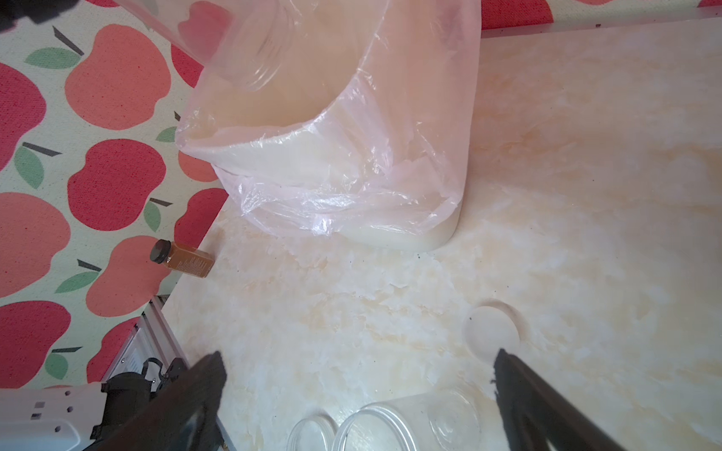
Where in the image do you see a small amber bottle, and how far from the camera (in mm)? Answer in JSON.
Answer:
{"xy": [181, 261], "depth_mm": 569}

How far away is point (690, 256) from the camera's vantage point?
0.26m

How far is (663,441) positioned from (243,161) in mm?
375

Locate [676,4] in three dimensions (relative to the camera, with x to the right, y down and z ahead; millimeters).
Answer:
(389, -254, 343)

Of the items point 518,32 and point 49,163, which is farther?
point 49,163

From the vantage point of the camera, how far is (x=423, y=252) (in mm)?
385

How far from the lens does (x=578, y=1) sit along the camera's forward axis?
392 mm

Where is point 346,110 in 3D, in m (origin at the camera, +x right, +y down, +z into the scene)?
(-0.008, -0.061, 0.157)

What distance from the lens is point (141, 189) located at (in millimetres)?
611

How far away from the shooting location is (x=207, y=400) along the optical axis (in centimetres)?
9.5

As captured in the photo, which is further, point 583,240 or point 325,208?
point 583,240

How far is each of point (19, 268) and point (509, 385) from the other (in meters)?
0.79

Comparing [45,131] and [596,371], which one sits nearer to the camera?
[596,371]

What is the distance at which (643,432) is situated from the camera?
9.34 inches

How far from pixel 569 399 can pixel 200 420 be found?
1.005ft

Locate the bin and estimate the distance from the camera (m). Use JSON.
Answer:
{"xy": [389, 229], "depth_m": 0.234}

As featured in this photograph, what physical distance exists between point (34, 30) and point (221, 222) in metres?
0.42

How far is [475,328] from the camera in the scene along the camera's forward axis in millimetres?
322

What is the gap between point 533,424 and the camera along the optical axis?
0.08 metres
